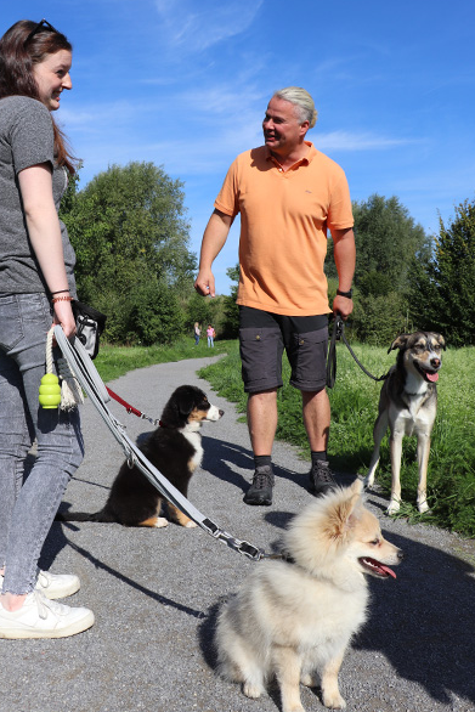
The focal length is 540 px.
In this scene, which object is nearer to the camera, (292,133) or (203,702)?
(203,702)

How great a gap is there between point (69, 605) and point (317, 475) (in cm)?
248

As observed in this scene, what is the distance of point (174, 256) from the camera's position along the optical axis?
5079 centimetres

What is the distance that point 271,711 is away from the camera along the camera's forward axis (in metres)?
2.04

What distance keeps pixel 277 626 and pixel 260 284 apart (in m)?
3.08

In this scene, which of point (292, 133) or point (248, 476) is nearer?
point (292, 133)

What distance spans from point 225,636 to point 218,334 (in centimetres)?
5303

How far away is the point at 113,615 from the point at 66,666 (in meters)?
0.44

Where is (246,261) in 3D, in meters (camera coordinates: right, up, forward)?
(0.07, 0.82, 4.67)

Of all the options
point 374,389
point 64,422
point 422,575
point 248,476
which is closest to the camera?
point 64,422

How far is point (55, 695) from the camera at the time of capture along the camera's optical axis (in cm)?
208

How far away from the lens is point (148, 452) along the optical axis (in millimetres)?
4295

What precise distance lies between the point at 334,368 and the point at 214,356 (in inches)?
950

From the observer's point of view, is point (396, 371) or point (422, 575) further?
point (396, 371)

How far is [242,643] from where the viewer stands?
208cm

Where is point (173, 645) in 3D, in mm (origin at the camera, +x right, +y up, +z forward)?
(-290, -1303, 2425)

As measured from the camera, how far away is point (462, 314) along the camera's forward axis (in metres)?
27.2

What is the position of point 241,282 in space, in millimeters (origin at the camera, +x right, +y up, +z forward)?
(32, 648, 4750)

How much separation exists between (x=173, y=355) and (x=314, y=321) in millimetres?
22070

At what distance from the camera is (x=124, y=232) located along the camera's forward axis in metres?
50.2

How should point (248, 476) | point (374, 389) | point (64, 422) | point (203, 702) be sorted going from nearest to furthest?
point (203, 702), point (64, 422), point (248, 476), point (374, 389)

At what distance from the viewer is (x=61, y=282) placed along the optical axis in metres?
2.41

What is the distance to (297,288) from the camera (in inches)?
179
